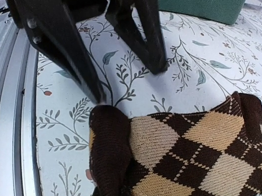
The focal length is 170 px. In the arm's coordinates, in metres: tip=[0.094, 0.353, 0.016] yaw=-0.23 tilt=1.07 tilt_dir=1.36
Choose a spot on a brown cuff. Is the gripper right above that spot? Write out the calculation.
Brown cuff: pixel (108, 137)
Going straight down, the gripper lands at: (111, 192)
Offset right in the image ≈ -0.001 m
Offset up in the image ≈ 0.031 m
Image right, in the arm's axes = (cos(yaw), sin(yaw)) = (cos(-0.23), sin(-0.23)) = (0.974, -0.228)
Image up, in the arm's axes = (-sin(yaw), cos(yaw)) = (0.228, 0.974)
Move = offset right · image right + offset up · image up = -0.001 · (0.974, -0.228) + 0.031 · (0.228, 0.974) = (0.006, 0.030) m
New position = tip + move = (0.094, 0.353) + (0.006, 0.030) = (0.100, 0.383) m
Length of the move = √(0.006² + 0.030²) = 0.031 m
Lined up (within 0.02 m)? 0.031 ≥ 0.02, so no
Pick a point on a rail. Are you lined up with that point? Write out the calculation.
Rail: pixel (5, 112)
Going straight down, the gripper lands at: (111, 192)
Offset right in the image ≈ -0.101 m
Offset up in the image ≈ 0.069 m
Image right, in the arm's axes = (cos(yaw), sin(yaw)) = (cos(-0.23), sin(-0.23)) = (0.974, -0.228)
Image up, in the arm's axes = (-sin(yaw), cos(yaw)) = (0.228, 0.974)
Move = offset right · image right + offset up · image up = -0.101 · (0.974, -0.228) + 0.069 · (0.228, 0.974) = (-0.083, 0.090) m
New position = tip + move = (0.094, 0.353) + (-0.083, 0.090) = (0.011, 0.443) m
Length of the move = √((-0.083)² + 0.090²) = 0.122 m
Lined up (within 0.02 m)? 0.122 ≥ 0.02, so no
